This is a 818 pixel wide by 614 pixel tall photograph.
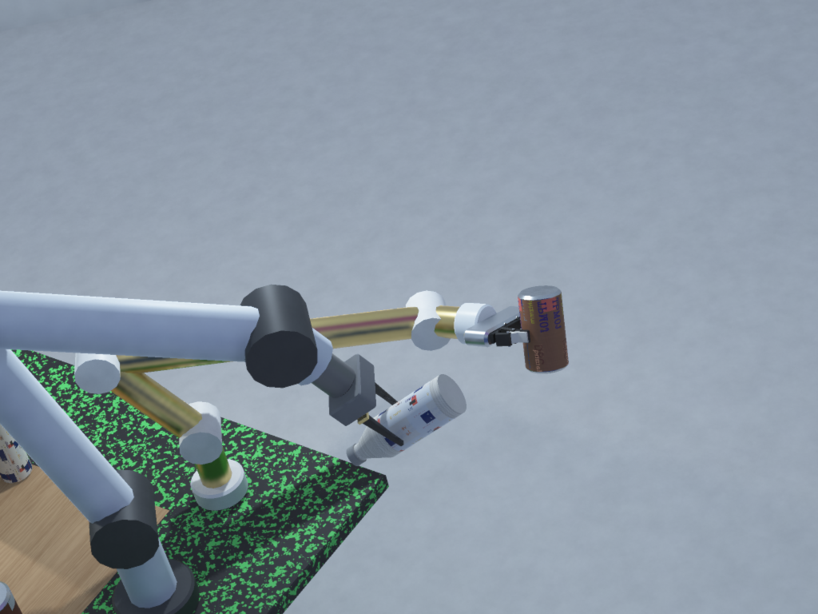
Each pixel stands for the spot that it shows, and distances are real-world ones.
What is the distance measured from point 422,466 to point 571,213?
3.063 feet

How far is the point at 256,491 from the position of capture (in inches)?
102.71

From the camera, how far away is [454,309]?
101.61 inches

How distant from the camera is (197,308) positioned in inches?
84.90

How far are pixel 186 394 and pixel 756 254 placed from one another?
140.5cm

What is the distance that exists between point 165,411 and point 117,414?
37.0cm

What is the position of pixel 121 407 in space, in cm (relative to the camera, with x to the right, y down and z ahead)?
(-49.4, 17.2, 283.3)

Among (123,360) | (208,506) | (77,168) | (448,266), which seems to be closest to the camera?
(123,360)

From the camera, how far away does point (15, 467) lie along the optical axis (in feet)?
8.889

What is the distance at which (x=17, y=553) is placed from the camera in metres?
2.602

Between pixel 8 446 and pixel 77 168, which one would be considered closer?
pixel 8 446

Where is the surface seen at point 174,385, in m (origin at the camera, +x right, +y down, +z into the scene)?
(-0.567, 0.190, 3.983)

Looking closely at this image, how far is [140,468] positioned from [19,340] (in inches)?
25.87

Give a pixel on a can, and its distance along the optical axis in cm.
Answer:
(543,328), 246.6 cm

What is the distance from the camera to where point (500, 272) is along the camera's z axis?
4.085m

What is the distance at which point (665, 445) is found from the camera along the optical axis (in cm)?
351.5

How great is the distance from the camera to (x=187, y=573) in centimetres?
244.9

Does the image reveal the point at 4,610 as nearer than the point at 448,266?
Yes
